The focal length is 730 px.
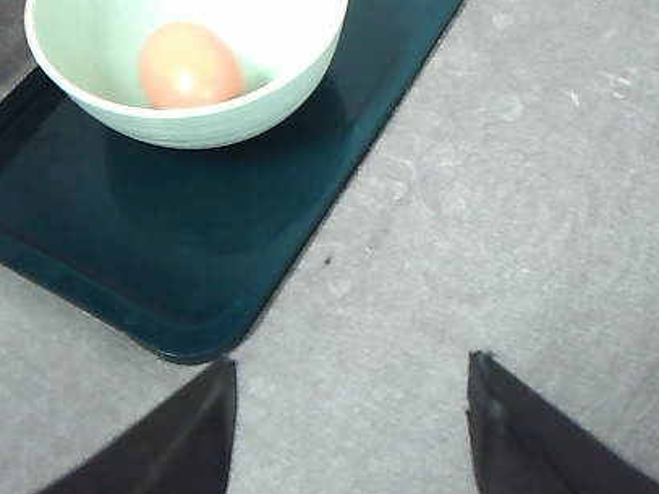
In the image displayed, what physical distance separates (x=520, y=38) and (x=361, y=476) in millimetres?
227

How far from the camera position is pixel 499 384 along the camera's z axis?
4.41 inches

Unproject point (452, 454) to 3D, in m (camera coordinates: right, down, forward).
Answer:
(0.045, 0.076, 0.274)

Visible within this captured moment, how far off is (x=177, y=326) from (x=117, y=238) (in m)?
0.052

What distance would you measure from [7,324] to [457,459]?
0.186 m

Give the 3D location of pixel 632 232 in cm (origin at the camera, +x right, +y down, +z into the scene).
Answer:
(13.0, -0.6, 31.2)

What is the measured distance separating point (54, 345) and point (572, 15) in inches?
11.52

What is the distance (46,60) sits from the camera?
0.281 metres

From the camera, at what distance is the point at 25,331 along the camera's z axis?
303 mm

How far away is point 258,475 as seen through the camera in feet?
0.899

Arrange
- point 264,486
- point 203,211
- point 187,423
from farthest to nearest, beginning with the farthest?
1. point 203,211
2. point 264,486
3. point 187,423

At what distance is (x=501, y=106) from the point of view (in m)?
0.346

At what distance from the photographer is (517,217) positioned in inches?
12.51

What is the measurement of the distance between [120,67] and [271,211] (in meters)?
0.098

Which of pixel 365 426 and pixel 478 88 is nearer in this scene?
pixel 365 426

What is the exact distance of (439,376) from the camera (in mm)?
288

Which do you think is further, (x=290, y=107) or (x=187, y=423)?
(x=290, y=107)

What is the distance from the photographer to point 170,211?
32.2 cm

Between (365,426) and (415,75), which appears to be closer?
(365,426)

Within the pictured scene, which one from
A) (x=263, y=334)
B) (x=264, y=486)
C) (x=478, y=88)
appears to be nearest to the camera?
(x=264, y=486)

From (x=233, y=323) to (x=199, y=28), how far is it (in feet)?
0.480

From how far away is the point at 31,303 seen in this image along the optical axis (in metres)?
0.308

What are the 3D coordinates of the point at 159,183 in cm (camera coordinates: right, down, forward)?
(-7.6, -2.8, 32.9)
